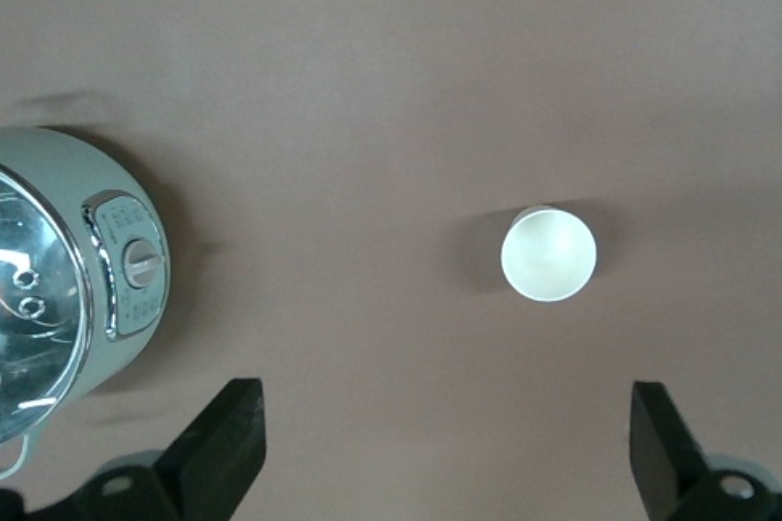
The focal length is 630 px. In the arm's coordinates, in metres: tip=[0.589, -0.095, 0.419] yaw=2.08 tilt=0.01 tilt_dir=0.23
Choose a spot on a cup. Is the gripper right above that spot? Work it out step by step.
Cup: at (547, 245)
Going straight down, the gripper lands at: (477, 201)
Gap right in the image: about 0.062 m
Gap up in the image: about -0.032 m
Image right, in the arm's axes = (cos(yaw), sin(yaw)) = (cos(2.08), sin(2.08)) = (-0.487, 0.873)
Image up, in the arm's axes = (-sin(yaw), cos(yaw)) = (-0.873, -0.487)
Move = gap right * image right + gap up * image up = 0.062 * (-0.487, 0.873) + (-0.032) * (-0.873, -0.487) = (-0.002, 0.070) m
Goal = tip + move = (0.589, -0.095) + (-0.002, 0.070) = (0.587, -0.025) m
Length of the move = sqrt((-0.002)^2 + 0.070^2) = 0.070 m
Lined up (within 0.02 m)? 0.070 >= 0.02, so no
